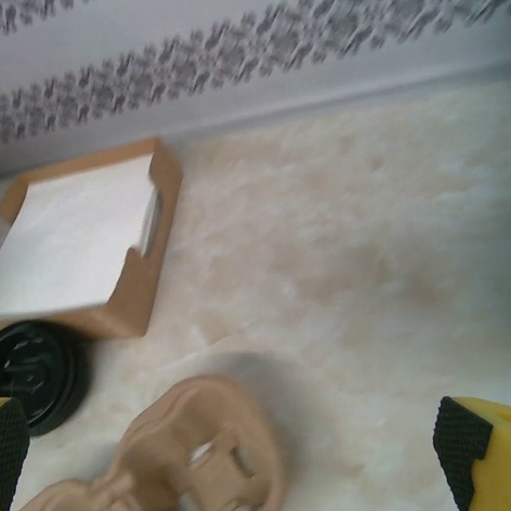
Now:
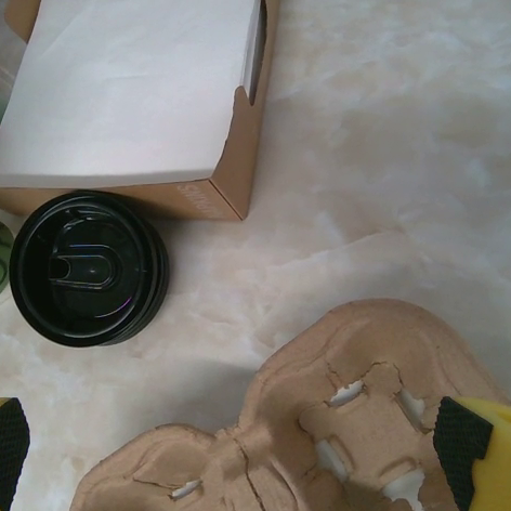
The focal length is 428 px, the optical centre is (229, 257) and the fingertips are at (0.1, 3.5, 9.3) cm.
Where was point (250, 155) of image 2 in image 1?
[146, 290]
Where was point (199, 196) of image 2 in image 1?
[104, 318]
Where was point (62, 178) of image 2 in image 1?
[18, 314]
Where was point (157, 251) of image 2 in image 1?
[75, 360]
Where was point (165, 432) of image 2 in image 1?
[57, 487]
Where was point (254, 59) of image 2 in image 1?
[152, 228]
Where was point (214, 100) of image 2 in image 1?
[118, 256]
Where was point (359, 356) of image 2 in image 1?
[201, 420]
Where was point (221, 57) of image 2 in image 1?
[127, 229]
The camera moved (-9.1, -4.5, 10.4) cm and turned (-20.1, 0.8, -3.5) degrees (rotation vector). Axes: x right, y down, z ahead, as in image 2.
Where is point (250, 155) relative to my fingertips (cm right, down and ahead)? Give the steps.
In image 1: (146, 290)
Lens distortion: small
Without the rotation = (146, 290) rotated by (20.1, -0.8, 3.5) degrees = (139, 131)
Shift in x = 139 − 250 = -111 px
Pixels from centre = 139 − 229 = -90 px
Depth = (focal length × move right − pixels from centre × move ahead) / shift = (428 × (-9.1) − (-90) × 10.4) / (-111) = (-3894.8 − (-936)) / (-111) = -2958.8 / (-111) = 26.7 cm
Right of the camera = (x − centre x) × depth / focal length = (250 − 229) × 26.7 / 428 = 1.3 cm
Down from the camera = (y − centre y) × depth / focal length = (155 − 257) × 26.7 / 428 = -6.4 cm
From the fingertips = (right, down, depth) − fingertips = (1.3, -6.4, 26.7) − (0.1, 3.5, 9.3) = (1.2, -9.9, 17.4) cm
Is that point where the fingertips would close? no
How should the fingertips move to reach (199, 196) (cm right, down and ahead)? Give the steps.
In image 1: (104, 318)
Lens distortion: small
Without the rotation = (104, 318) rotated by (20.1, -0.8, 3.5) degrees = (97, 158)
Shift in x = 97 − 199 = -102 px
Pixels from centre = 97 − 229 = -132 px
Depth = (focal length × move right − pixels from centre × move ahead) / shift = (428 × (-9.1) − (-132) × 10.4) / (-102) = (-3894.8 − (-1372.8)) / (-102) = -2522 / (-102) = 24.7 cm
Right of the camera = (x − centre x) × depth / focal length = (199 − 229) × 24.7 / 428 = -1.7 cm
Down from the camera = (y − centre y) × depth / focal length = (196 − 257) × 24.7 / 428 = -3.5 cm
From the fingertips = (right, down, depth) − fingertips = (-1.7, -3.5, 24.7) − (0.1, 3.5, 9.3) = (-1.8, -7.0, 15.4) cm
Is that point where the fingertips would close? no
